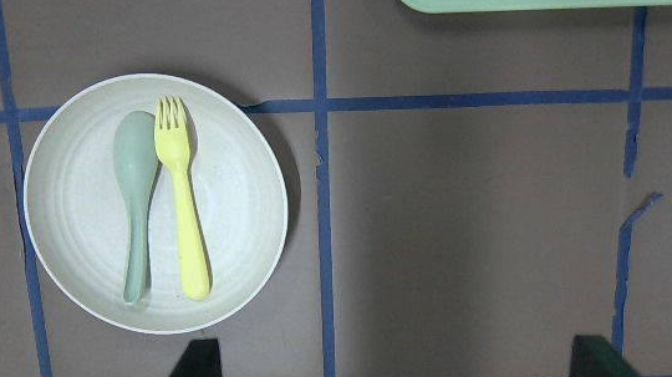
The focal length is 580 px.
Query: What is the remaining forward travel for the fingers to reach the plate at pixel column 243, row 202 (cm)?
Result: I'd say 30.4 cm.
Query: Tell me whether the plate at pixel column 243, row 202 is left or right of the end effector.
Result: Confirmed: left.
